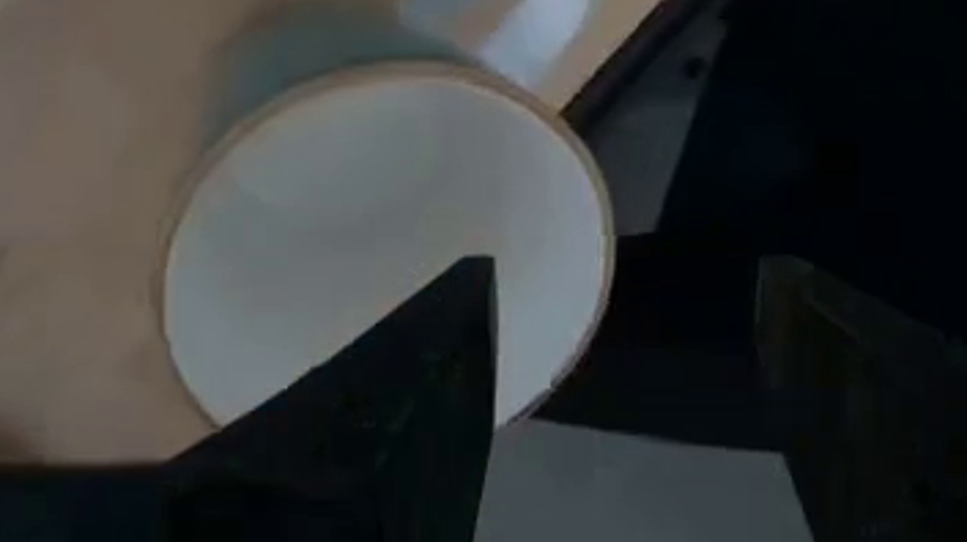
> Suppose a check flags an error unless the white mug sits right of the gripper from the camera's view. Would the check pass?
no
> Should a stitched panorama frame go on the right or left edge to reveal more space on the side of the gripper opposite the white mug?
right
